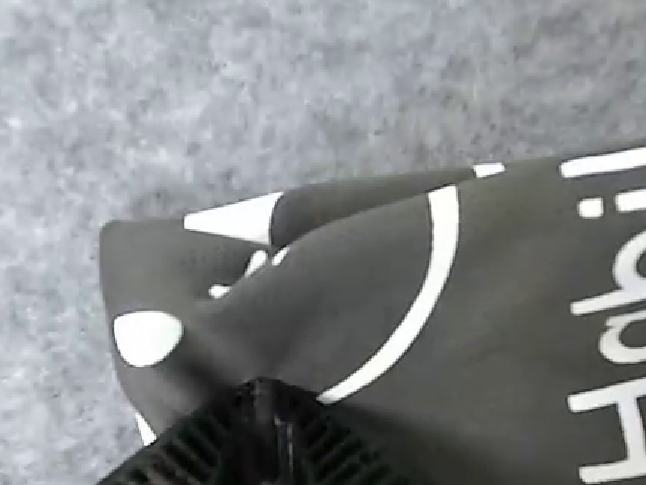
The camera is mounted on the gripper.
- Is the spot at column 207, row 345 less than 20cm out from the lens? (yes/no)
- yes
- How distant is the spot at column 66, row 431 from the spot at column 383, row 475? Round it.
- roughly 6cm
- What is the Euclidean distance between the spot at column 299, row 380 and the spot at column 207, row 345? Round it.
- roughly 2cm
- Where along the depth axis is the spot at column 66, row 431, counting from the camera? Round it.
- roughly 12cm
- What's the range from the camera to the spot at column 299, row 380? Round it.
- roughly 12cm
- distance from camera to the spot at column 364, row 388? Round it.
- roughly 12cm
